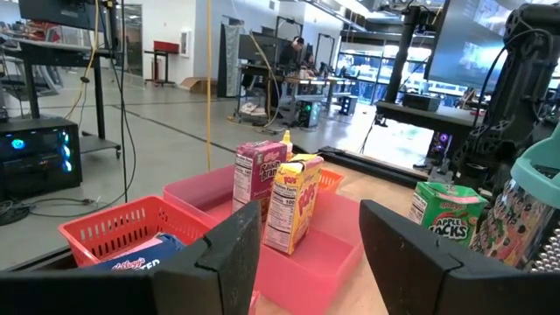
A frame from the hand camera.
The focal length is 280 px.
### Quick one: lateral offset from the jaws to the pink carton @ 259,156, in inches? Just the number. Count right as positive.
-1.7

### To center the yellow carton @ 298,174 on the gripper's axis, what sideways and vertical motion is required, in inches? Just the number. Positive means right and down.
[0.3, 3.0]

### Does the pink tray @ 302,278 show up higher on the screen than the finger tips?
no

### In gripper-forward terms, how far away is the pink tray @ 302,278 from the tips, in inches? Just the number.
4.7

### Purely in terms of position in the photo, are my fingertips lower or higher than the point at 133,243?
higher

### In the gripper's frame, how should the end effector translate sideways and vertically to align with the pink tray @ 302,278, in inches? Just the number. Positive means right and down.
[0.3, 5.6]

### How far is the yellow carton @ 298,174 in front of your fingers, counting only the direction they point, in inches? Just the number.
8.4

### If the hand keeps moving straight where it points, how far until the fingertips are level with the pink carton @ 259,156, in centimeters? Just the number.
27.6

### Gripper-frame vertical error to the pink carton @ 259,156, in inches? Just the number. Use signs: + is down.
2.9

